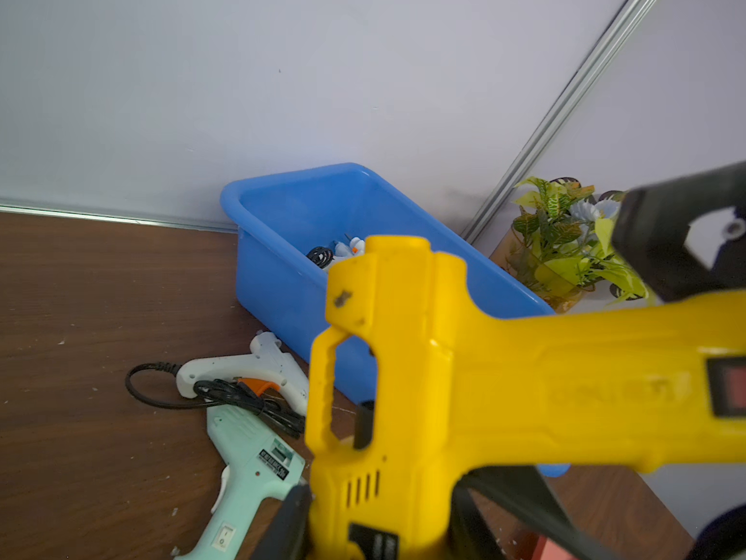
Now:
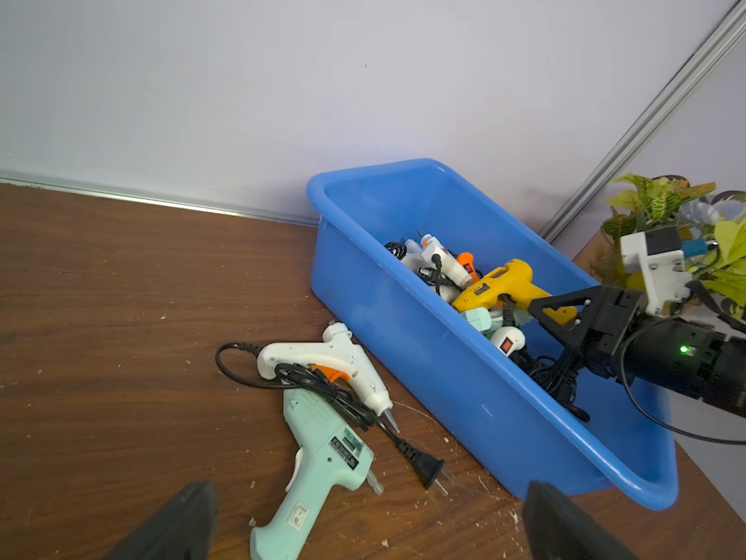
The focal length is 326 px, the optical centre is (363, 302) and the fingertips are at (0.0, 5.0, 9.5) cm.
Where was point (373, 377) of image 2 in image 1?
[304, 383]
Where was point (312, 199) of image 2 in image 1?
[226, 209]
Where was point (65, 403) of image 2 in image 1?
out of view
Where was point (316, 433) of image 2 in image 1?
[243, 448]
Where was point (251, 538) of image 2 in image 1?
out of view
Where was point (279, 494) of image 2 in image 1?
[205, 517]
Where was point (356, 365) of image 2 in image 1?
[285, 374]
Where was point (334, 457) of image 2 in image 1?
[263, 470]
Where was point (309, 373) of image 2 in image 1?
[233, 388]
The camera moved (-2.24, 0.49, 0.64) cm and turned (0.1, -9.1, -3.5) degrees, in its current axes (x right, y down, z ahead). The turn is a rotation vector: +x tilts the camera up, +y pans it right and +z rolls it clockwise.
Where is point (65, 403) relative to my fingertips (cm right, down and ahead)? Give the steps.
Match in image 1: out of view, so can't triangulate
Depth by eye ≈ 23.8 cm
Right of the camera ≈ -21.8 cm
Down from the camera ≈ 6.8 cm
From the fingertips = (right, down, depth) - fingertips = (-21.8, 6.8, 23.8) - (0.0, 5.0, 9.5) = (-21.8, 1.8, 14.3) cm
Between the fingers? no
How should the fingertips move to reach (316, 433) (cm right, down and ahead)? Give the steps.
Match in image 1: (243, 448)
Lens distortion: small
With the camera's turn undone = (243, 448) rotated by (-0.1, 9.1, 3.5) degrees = (291, 436)
Shift in x = 291 - 316 = -25 px
Pixels from centre = 291 - 363 = -72 px
Depth = (focal length × move right - pixels from centre × move ahead) / shift = (326 × (-2.24) - (-72) × 0.64) / (-25) = (-730.24 - (-46.08)) / (-25) = -684.16 / (-25) = 27.4 cm
Right of the camera ≈ -3.9 cm
Down from the camera ≈ 10.3 cm
From the fingertips = (right, down, depth) - fingertips = (-3.9, 10.3, 27.4) - (0.0, 5.0, 9.5) = (-3.9, 5.3, 17.9) cm
Between the fingers? no
